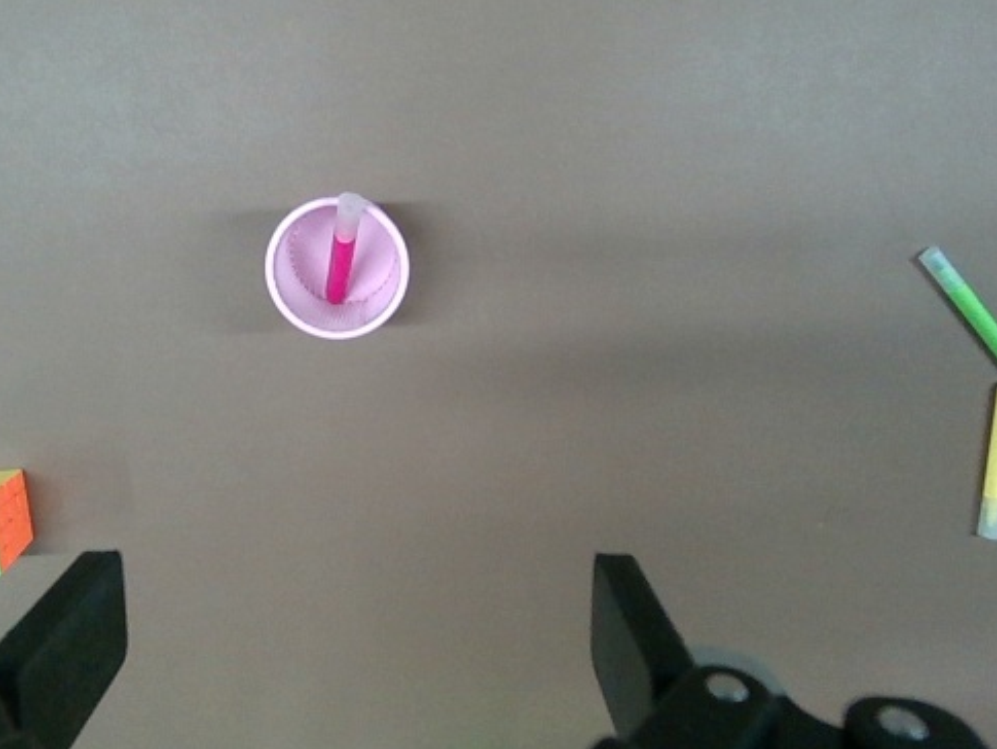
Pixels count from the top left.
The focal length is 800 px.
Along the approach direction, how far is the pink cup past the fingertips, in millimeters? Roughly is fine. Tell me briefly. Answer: That'd be 436 mm.
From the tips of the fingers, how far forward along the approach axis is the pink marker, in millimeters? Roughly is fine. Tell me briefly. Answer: 330 mm along the approach axis.
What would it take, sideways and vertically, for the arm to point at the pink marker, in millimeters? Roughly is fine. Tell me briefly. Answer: Slide 28 mm left and 92 mm up.
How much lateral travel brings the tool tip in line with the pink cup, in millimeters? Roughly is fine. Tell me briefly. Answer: Something like 75 mm left.
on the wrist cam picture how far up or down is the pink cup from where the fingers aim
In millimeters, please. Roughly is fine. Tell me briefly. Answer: Roughly 54 mm up.
